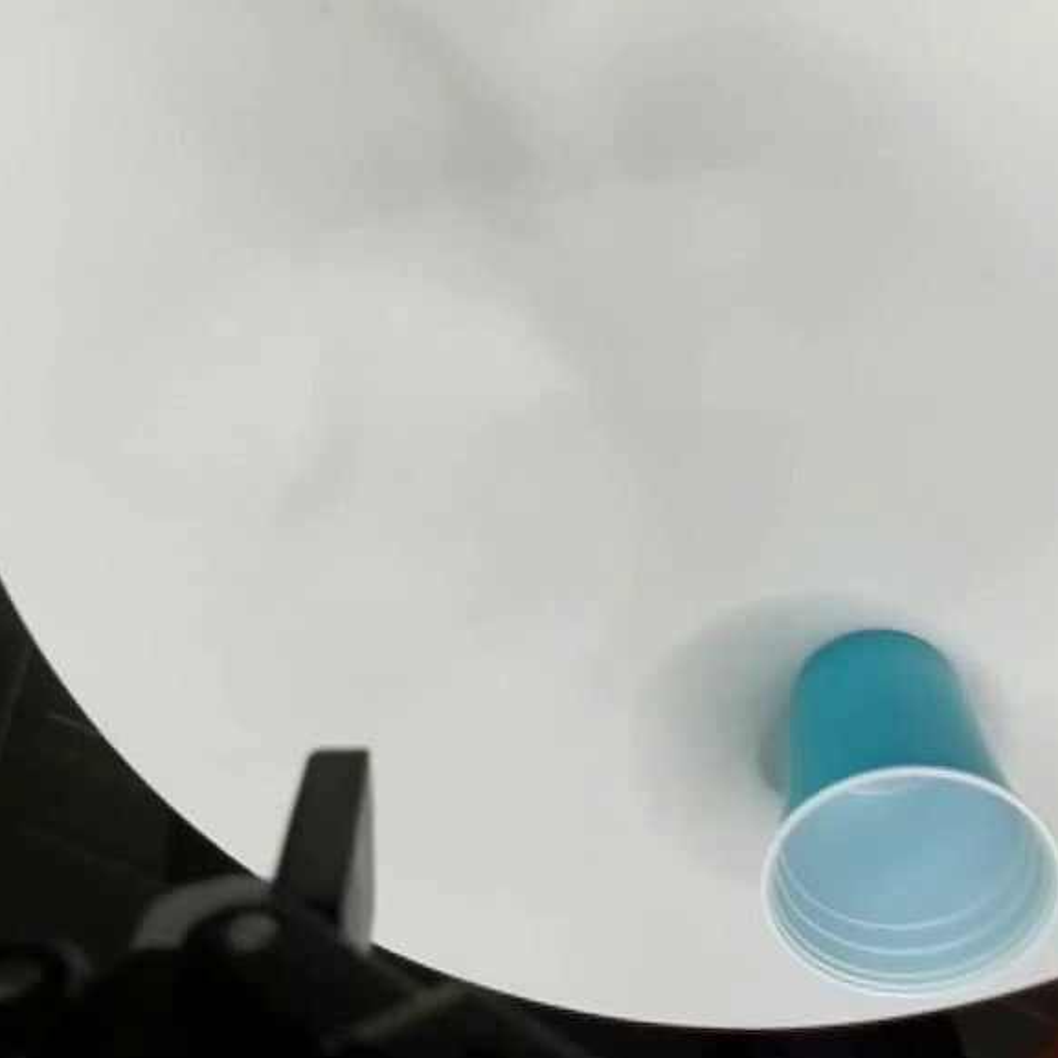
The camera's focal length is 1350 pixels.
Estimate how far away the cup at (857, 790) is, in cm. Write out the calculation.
Actual size ≈ 12.4 cm
Edge pixels: (795, 683), (969, 979)
Size in the image = √((969 - 795)² + (979 - 683)²) = 343 px
Distance from the camera = focal length · actual size / size in the image = 1350 · 12.4 / 343 = 48.8 cm
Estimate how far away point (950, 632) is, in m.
0.521
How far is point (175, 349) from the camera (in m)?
0.509
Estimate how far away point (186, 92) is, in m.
0.462
